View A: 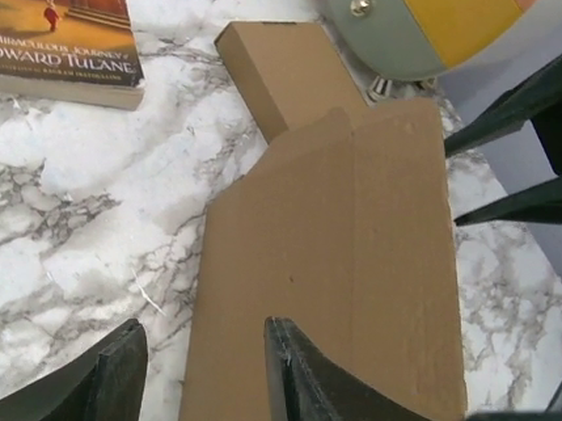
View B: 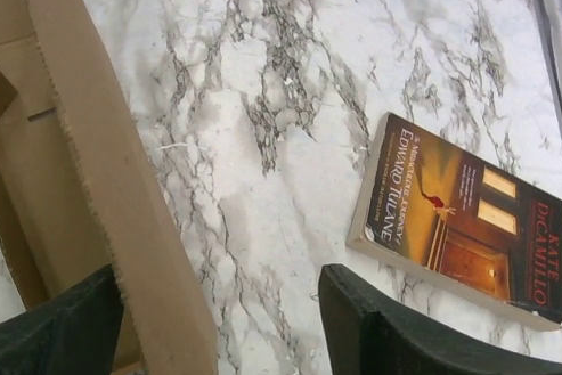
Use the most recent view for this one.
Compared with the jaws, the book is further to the right in the image.
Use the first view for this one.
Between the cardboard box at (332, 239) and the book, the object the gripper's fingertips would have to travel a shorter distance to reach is the cardboard box.
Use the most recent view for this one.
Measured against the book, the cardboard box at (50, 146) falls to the left in the image.
